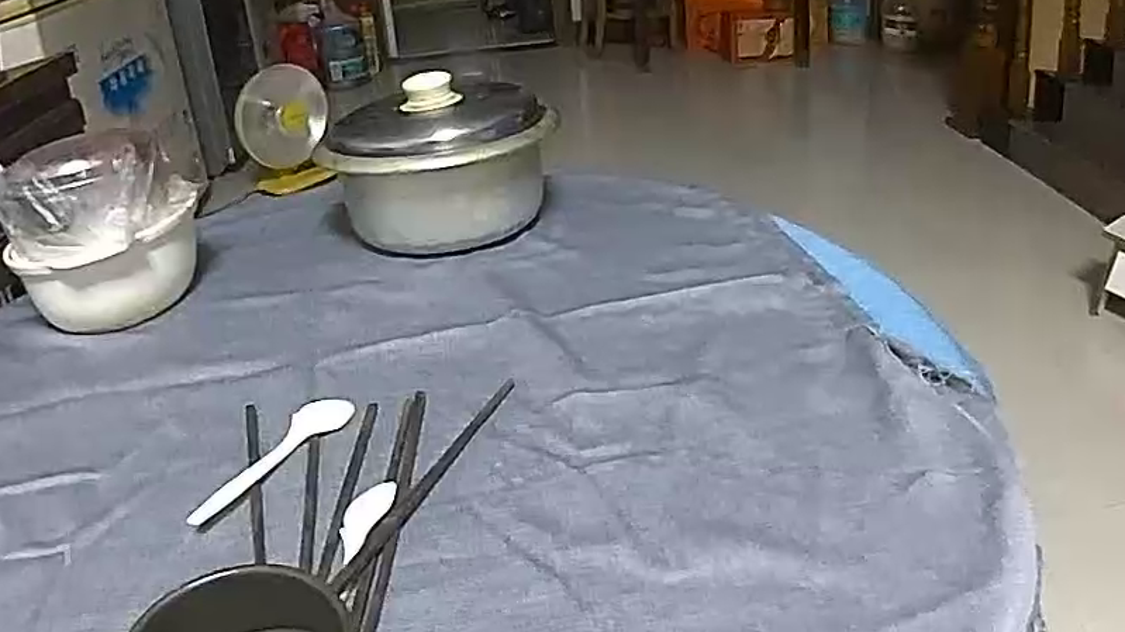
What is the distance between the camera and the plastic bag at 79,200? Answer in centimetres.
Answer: 63.7 cm
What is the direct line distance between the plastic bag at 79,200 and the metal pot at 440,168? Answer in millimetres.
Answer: 292 mm
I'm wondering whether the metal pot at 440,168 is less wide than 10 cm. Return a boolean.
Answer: False
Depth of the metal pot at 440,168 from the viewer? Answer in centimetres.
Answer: 66.5 cm
